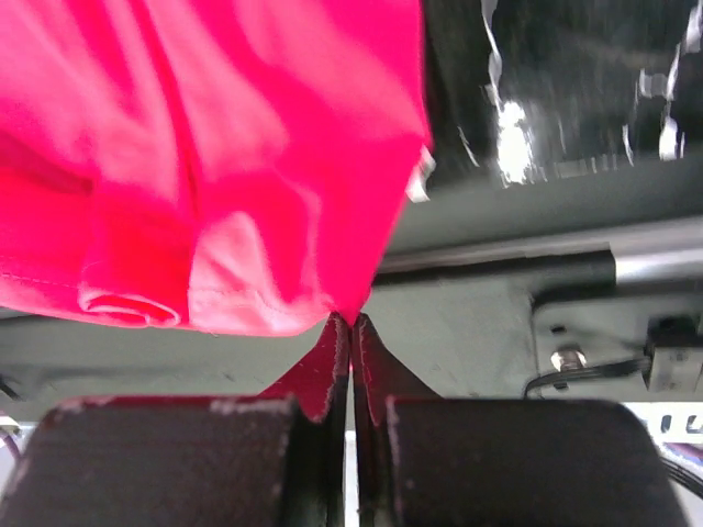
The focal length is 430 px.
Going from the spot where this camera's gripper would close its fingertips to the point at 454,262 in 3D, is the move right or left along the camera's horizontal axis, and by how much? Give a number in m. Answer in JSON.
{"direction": "right", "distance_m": 0.046}

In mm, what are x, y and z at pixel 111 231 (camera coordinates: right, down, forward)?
(-104, -16, 181)

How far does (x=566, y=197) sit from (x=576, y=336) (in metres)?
0.062

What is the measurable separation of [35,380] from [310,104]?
0.343m

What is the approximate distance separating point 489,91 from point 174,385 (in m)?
0.271

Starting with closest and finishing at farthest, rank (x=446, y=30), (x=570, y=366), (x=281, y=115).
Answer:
(x=446, y=30)
(x=281, y=115)
(x=570, y=366)

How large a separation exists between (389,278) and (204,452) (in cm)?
17.5

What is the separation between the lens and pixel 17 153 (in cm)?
18.2

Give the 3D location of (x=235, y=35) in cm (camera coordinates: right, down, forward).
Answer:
(-4.0, -7.7, 14.1)

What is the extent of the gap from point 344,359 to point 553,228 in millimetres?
120

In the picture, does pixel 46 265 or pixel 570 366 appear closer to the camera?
pixel 46 265

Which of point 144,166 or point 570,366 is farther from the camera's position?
point 570,366

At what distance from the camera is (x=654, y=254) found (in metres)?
0.166

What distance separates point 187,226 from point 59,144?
0.063 meters

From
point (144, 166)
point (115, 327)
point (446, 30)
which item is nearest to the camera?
point (446, 30)

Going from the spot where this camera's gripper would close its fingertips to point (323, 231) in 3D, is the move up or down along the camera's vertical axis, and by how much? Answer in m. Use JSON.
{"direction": "up", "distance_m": 0.033}

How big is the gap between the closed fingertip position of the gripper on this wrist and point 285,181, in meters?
0.059

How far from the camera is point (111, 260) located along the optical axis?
0.177m

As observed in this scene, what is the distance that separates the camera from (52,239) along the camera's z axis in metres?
0.178

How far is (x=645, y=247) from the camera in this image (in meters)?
0.169

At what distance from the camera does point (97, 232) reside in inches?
7.09

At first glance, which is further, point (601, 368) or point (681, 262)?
point (601, 368)

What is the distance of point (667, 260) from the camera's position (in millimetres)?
164

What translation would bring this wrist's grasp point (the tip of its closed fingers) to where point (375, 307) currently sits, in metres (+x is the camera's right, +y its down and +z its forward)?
(0.011, 0.000, 0.062)

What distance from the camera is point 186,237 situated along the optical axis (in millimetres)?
185

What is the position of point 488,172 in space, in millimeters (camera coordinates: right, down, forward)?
(48, -35, 157)

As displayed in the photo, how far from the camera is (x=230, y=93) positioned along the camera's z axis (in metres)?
0.152
